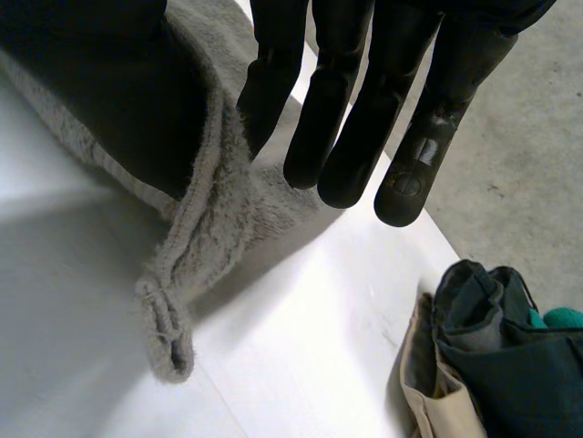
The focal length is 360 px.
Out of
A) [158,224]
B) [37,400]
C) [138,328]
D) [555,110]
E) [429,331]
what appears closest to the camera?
[37,400]

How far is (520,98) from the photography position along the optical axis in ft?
1.723

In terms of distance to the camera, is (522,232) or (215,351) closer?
(215,351)

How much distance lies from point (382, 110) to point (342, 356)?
6.65 inches

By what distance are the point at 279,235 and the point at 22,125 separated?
0.515 feet

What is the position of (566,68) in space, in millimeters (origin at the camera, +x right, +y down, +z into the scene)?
(386, -204, 494)

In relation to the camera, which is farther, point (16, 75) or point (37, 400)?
point (16, 75)

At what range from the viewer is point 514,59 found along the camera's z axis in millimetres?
517

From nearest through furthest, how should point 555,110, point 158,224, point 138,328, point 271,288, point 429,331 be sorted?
point 138,328 < point 158,224 < point 271,288 < point 429,331 < point 555,110

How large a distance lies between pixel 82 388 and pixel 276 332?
0.103 m

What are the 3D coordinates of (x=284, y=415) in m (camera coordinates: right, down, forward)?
(-0.002, 0.098, 0.175)

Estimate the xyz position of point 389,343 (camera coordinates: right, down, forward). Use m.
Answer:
(0.080, 0.101, 0.283)

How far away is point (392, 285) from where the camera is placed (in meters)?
0.343

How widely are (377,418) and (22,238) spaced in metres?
0.216

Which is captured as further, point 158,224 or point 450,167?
point 450,167

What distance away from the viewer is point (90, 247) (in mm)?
150

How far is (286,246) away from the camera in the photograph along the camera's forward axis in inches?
9.97

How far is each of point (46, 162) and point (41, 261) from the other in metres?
0.049

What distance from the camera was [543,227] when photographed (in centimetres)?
55.2

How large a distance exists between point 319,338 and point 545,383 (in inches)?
4.78

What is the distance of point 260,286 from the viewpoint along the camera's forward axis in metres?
0.212

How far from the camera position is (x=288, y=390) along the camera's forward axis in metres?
0.185

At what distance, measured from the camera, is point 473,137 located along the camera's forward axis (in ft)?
1.856
